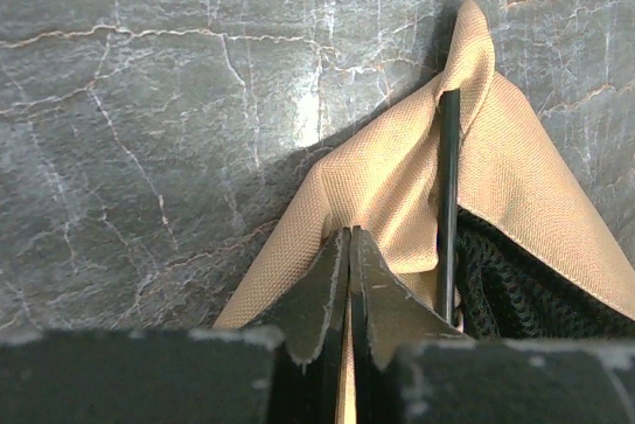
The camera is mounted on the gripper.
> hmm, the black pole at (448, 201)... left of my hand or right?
That's right.
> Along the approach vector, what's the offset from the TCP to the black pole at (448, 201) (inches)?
About 0.6 in along the axis.
